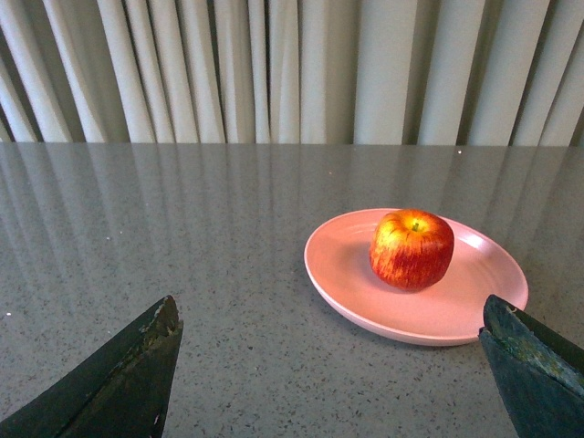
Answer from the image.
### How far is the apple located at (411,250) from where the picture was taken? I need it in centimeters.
~29.4 cm

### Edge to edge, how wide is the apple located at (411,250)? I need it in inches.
~2.7 in

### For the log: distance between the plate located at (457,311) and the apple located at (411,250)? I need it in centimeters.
~6.9 cm

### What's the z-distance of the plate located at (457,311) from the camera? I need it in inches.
~12.0 in

